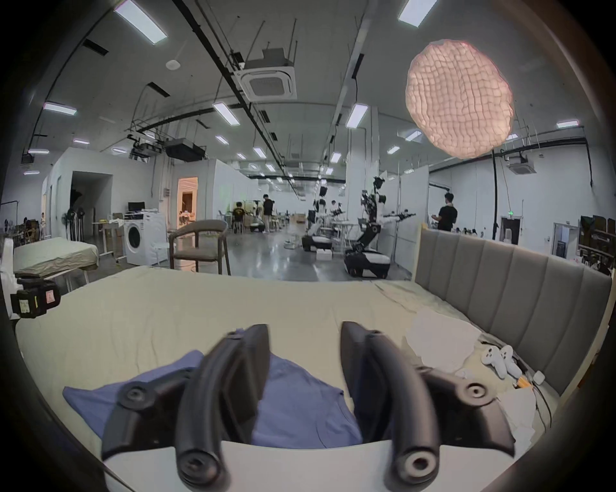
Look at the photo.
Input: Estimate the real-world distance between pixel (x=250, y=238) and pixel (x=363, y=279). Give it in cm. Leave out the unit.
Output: 432
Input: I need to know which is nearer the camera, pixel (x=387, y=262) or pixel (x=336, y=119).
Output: pixel (x=387, y=262)
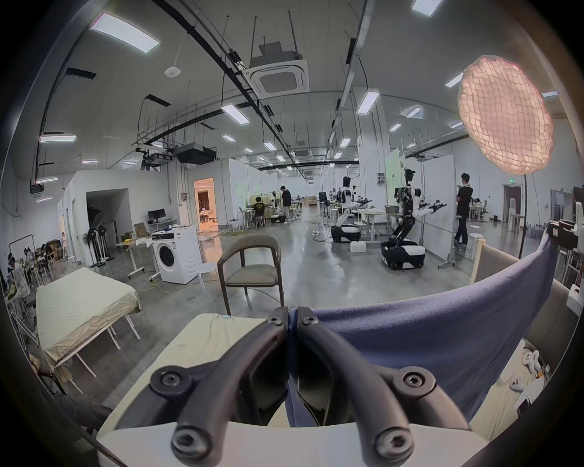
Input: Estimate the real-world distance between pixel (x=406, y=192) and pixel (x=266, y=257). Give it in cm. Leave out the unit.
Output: 290
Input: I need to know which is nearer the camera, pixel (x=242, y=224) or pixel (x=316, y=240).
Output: pixel (x=316, y=240)
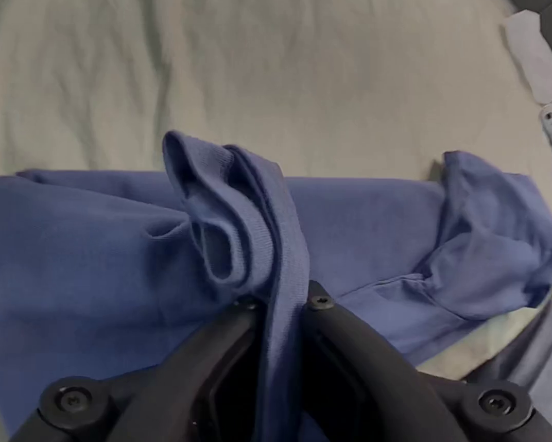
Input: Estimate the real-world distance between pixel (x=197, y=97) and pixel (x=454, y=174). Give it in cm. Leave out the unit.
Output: 19
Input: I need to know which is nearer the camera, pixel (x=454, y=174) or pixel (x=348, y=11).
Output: pixel (x=454, y=174)
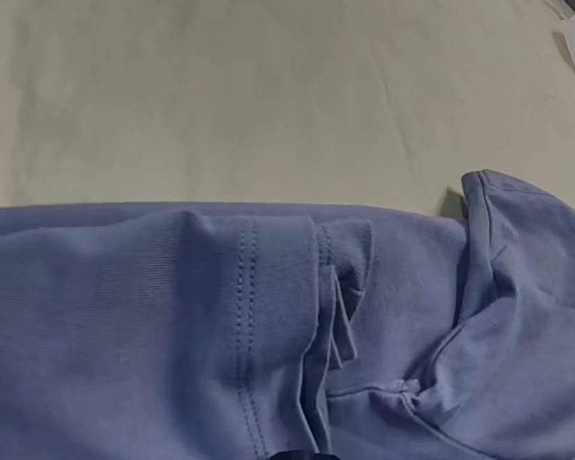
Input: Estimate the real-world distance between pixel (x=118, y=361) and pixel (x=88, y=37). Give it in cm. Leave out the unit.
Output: 14
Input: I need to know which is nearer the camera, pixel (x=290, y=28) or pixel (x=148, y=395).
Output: pixel (x=148, y=395)
